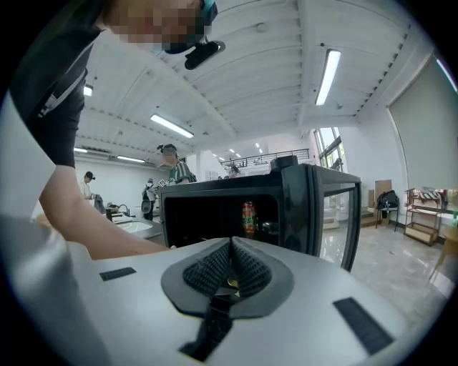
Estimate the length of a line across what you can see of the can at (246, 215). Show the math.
Real span ≈ 10.8 cm
Edges: (245, 202), (249, 232)
Span in pixels = √((249 − 245)² + (232 − 202)²) = 30 px
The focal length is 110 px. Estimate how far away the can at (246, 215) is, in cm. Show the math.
Depth = focal length × real span / span in pixels = 110 × 10.8 / 30 = 39.6 cm
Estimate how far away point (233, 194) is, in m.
0.21
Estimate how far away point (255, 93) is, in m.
1.82
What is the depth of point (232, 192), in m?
0.21
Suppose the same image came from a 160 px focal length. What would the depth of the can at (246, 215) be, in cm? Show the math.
Depth = focal length × real span / span in pixels = 160 × 10.8 / 30 = 57.6 cm
